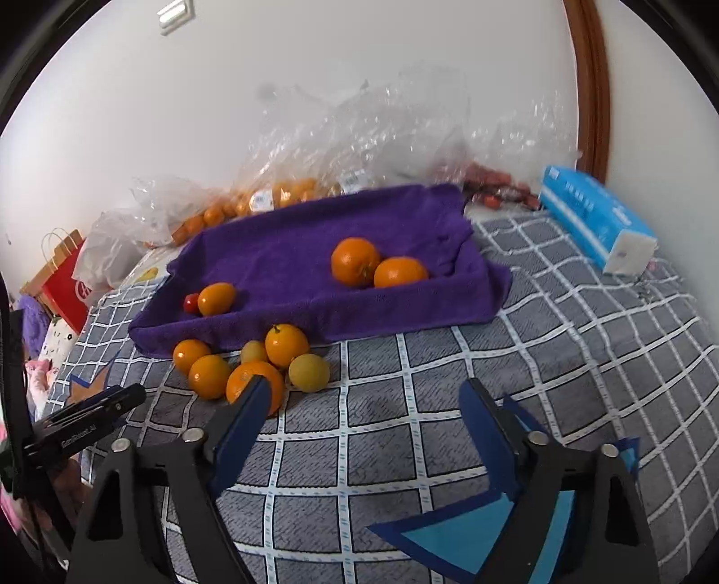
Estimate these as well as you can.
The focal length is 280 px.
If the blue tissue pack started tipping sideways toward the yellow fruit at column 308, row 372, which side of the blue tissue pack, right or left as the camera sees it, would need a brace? left
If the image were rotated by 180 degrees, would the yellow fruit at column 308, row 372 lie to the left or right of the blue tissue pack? right
